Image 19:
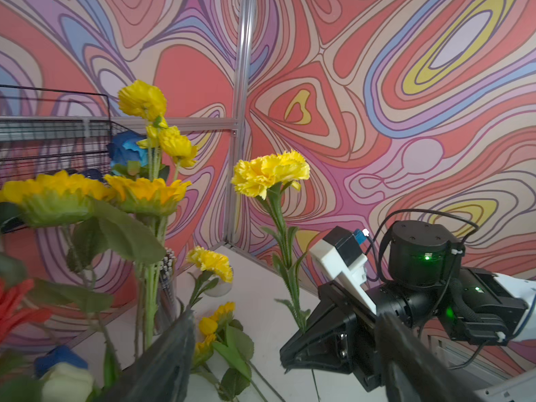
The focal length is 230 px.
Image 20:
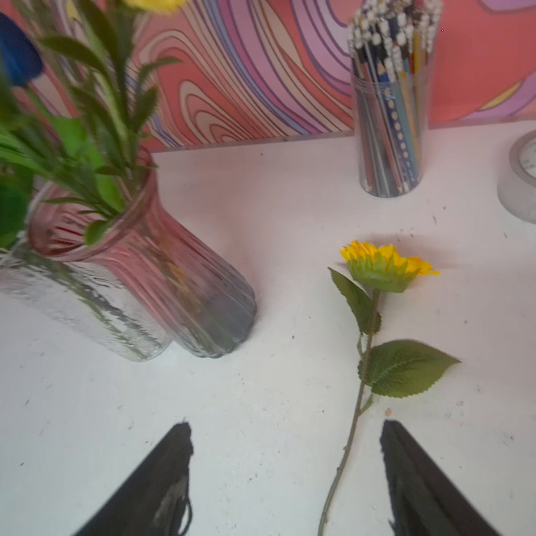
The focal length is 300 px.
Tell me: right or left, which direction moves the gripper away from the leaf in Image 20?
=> left
